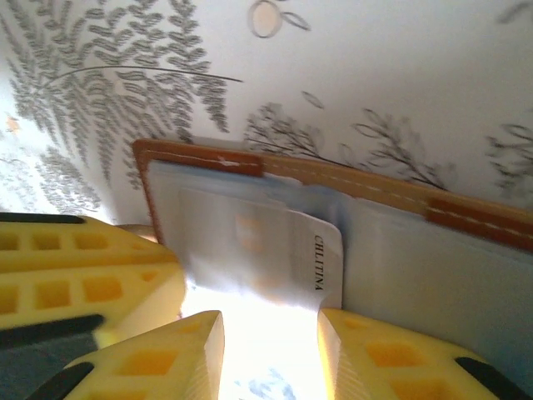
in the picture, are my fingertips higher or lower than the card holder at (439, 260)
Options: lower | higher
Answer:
lower
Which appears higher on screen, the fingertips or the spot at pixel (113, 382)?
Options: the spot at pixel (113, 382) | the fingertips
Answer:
the fingertips
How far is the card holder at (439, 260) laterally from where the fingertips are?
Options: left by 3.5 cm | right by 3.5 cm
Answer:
right by 3.5 cm
